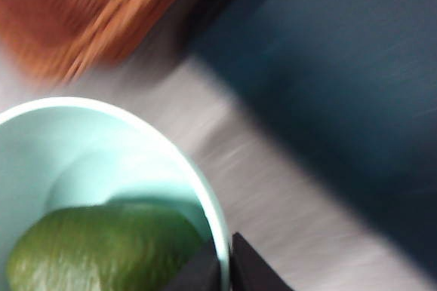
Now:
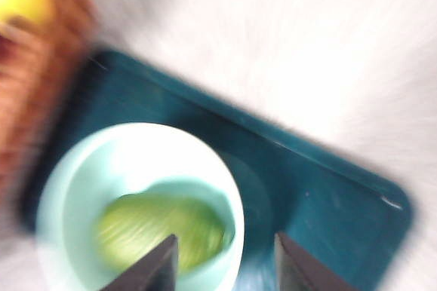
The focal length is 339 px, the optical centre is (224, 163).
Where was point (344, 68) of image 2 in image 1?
out of view
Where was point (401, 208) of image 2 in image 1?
out of view
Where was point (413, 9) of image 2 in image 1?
out of view
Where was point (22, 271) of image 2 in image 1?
[173, 105]
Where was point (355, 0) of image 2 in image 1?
out of view
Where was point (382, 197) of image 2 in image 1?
out of view
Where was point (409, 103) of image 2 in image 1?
out of view
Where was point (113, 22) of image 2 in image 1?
out of view
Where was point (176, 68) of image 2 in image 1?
out of view
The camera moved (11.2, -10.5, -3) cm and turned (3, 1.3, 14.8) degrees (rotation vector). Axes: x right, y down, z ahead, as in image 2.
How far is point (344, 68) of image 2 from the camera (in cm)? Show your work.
Same point in image 1: out of view, so can't triangulate
Depth by eye ≈ 21.9 cm
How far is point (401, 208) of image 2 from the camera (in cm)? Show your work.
Same point in image 1: out of view, so can't triangulate
Depth by eye ≈ 20.4 cm
